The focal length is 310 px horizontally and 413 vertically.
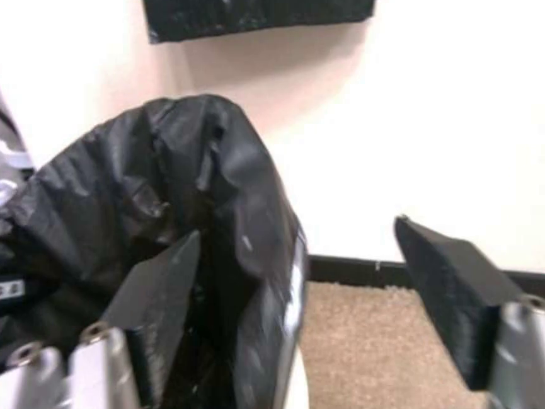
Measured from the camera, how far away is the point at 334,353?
1.924 ft

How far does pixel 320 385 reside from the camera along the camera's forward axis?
1.775 feet

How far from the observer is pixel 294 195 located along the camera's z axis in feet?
2.053

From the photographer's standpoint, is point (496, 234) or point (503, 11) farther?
point (496, 234)

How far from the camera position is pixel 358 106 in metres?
0.521

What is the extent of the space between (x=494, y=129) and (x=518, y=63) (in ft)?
0.265

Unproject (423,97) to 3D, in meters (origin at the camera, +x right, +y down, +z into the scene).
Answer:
(0.246, -0.130, 0.494)

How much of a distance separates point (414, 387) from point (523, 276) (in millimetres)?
310

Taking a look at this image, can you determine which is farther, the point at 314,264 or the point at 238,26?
the point at 314,264

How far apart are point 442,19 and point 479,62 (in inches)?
3.06

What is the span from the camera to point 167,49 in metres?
0.534

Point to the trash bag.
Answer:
(160, 172)

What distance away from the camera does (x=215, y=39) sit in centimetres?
51.3

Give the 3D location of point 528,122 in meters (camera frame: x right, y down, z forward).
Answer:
(0.408, -0.098, 0.479)

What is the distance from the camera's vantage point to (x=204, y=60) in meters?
0.532

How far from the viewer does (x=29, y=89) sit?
62.8 centimetres
